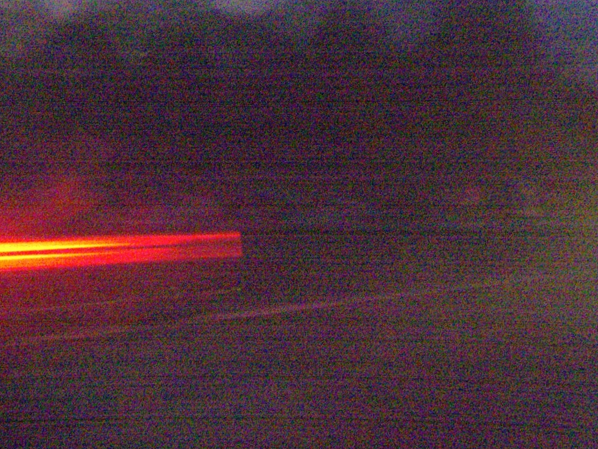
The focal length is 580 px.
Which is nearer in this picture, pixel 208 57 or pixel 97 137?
pixel 97 137

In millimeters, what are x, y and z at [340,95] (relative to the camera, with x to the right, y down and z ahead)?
(1743, -5260, 24918)

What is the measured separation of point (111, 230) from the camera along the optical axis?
352 cm

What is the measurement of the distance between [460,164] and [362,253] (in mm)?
6335

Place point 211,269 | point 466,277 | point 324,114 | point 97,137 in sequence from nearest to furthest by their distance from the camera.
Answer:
point 211,269, point 466,277, point 97,137, point 324,114

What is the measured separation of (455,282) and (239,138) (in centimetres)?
1493

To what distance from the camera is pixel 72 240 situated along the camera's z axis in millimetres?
3294

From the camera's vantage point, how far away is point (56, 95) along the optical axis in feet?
84.3

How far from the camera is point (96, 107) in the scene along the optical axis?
24677mm

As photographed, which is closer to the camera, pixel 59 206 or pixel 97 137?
pixel 59 206

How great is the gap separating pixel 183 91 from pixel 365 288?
60.1 feet

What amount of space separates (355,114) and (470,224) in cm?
664

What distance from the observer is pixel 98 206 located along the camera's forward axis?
3.36 meters

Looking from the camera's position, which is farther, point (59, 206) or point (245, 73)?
point (245, 73)

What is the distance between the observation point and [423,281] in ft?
28.9

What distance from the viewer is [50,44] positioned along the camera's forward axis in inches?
1072

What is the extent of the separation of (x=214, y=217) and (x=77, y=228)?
0.96 m

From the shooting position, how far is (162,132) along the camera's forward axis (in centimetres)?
2315

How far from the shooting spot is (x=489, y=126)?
28.7m

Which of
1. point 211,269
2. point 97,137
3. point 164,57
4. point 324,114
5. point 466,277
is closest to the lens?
point 211,269

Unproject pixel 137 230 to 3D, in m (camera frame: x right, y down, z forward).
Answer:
(-1.00, 0.04, 3.53)

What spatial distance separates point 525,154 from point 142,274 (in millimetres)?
27399

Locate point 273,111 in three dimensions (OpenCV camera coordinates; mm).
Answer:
(-1166, -4726, 25343)
